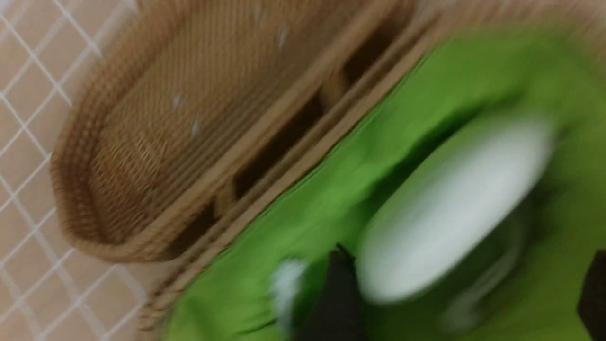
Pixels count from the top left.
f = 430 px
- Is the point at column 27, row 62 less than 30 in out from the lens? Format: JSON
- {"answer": true}
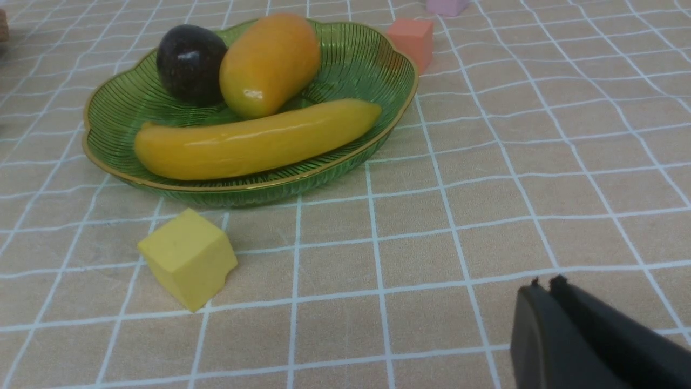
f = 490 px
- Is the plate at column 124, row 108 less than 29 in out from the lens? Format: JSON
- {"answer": true}
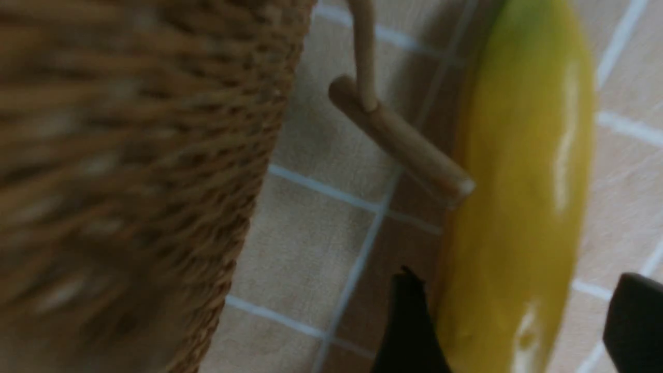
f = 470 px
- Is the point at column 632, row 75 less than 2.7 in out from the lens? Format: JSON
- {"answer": false}
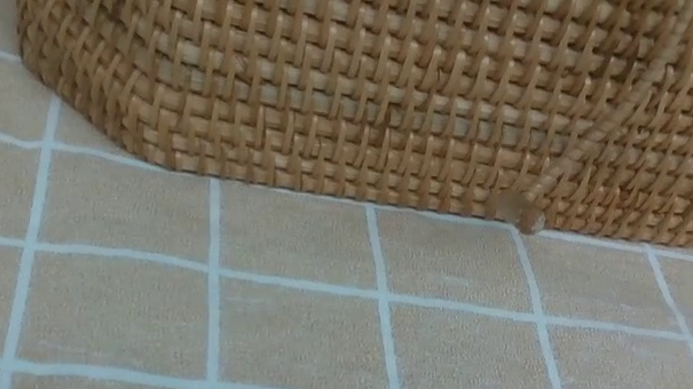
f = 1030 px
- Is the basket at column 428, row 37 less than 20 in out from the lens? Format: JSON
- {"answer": true}
